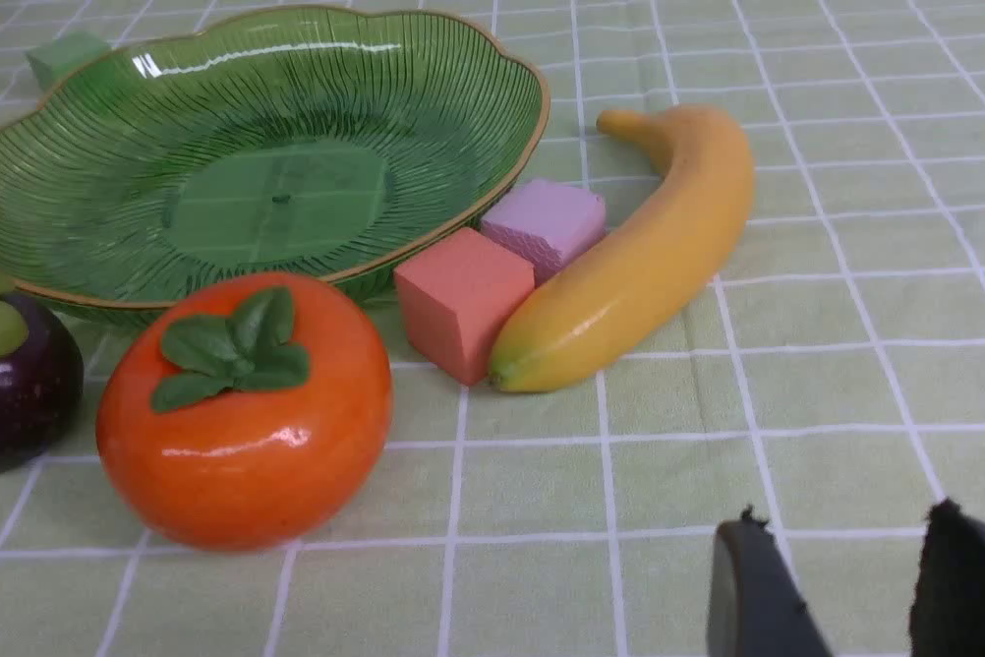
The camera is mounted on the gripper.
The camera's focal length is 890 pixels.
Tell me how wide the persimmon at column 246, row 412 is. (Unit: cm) 8.3 centimeters.
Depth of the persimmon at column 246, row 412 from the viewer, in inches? 9.1 inches.
